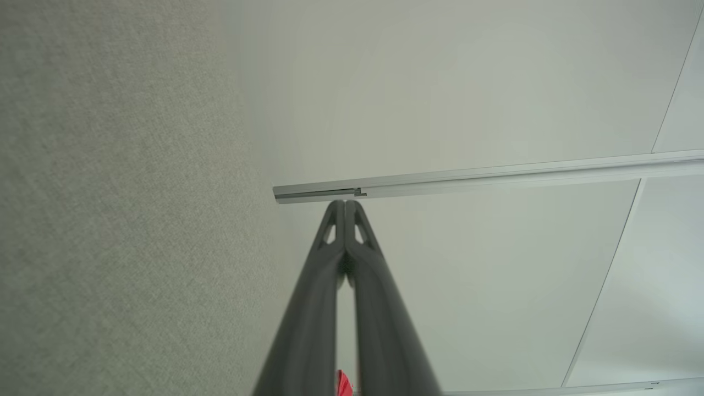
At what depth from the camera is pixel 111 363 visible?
0.480 feet

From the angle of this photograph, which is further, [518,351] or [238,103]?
[518,351]

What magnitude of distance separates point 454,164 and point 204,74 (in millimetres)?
614

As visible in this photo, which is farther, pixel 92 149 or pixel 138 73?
pixel 138 73

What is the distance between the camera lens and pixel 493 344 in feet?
3.285

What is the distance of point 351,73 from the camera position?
62.8 cm

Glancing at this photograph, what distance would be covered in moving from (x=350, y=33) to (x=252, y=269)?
533 millimetres

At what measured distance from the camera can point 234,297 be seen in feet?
0.894

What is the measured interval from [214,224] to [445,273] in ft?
2.593

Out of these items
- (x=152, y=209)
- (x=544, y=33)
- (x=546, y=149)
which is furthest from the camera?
(x=546, y=149)

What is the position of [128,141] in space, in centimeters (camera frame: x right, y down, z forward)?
(-14.7, -3.2, 17.3)

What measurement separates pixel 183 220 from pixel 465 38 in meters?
0.642

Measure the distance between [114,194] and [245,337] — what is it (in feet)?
0.661

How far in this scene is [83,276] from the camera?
0.452 ft

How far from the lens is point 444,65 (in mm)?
610

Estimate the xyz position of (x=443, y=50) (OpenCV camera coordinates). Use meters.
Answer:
(0.206, -0.311, 0.596)

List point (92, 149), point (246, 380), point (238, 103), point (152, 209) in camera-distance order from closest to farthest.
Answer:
point (92, 149)
point (152, 209)
point (246, 380)
point (238, 103)

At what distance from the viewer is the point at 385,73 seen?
624 mm

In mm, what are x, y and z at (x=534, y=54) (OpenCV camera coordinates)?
(412, -303, 590)

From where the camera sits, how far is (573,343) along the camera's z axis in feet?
3.236

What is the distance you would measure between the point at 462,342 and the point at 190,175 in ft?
3.686

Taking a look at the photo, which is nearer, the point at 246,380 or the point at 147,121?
the point at 147,121

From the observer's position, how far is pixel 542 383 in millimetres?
1080
